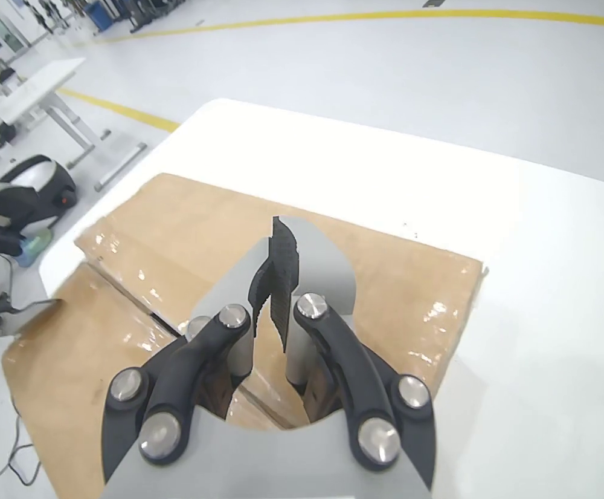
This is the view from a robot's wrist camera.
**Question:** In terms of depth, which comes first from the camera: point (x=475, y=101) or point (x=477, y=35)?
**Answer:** Point (x=475, y=101)

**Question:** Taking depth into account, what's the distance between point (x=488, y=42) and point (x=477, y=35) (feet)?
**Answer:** ~0.3 ft

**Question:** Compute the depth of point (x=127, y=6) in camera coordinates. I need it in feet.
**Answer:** ~12.8 ft

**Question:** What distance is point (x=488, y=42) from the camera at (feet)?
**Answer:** ~4.8 ft

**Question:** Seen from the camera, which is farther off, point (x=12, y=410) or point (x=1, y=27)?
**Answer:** Point (x=1, y=27)

